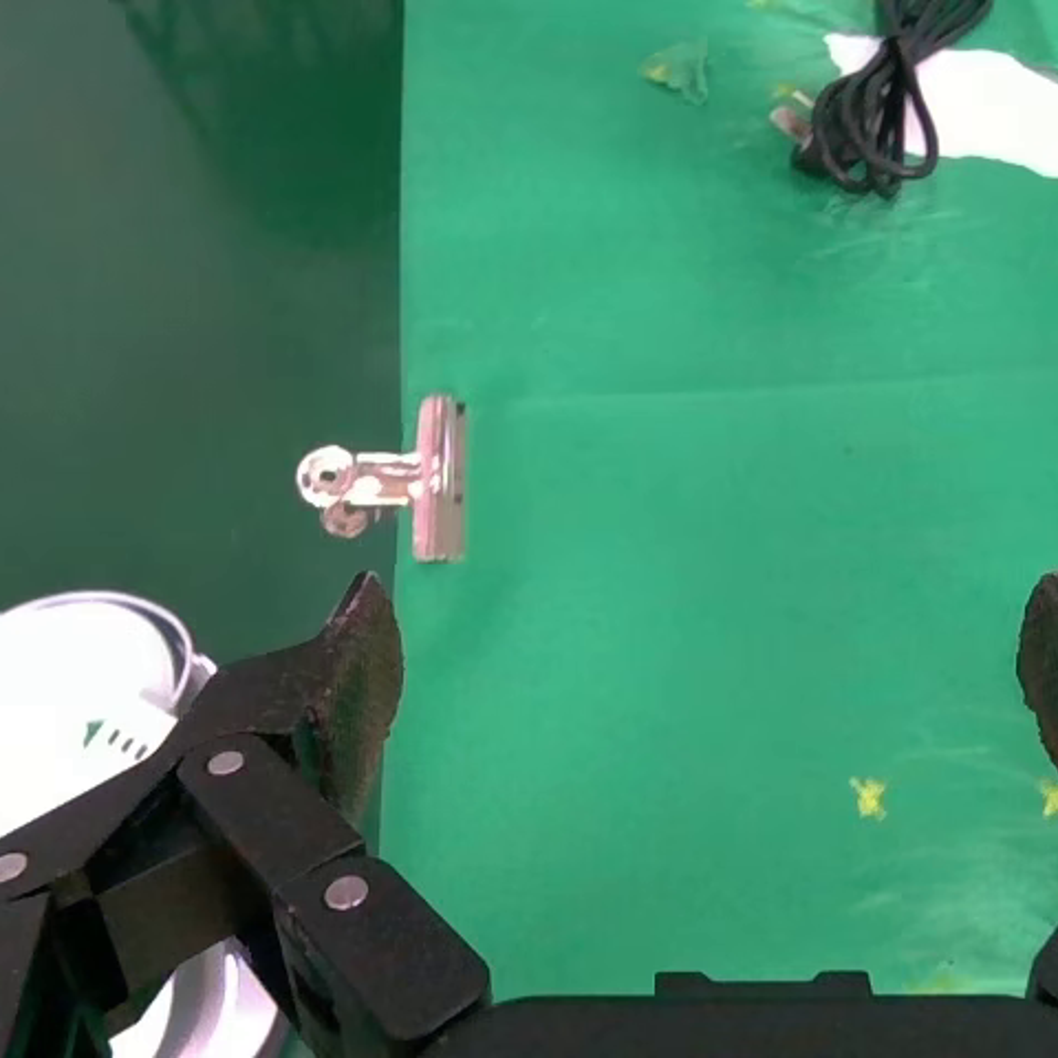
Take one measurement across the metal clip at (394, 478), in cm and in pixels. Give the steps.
Physical size: about 6.7 cm
Edge pixels: (298, 478), (463, 478)
Size in the image = 463 - 298 = 165 px
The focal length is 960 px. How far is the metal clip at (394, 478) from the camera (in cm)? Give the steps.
Depth = focal length * physical size / size in the image = 960 * 6.7 / 165 = 39.0 cm
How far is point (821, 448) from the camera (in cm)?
40.1
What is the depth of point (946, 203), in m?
0.453
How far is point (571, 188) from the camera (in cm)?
45.2
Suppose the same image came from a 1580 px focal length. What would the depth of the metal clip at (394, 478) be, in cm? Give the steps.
Depth = focal length * physical size / size in the image = 1580 * 6.7 / 165 = 64.2 cm
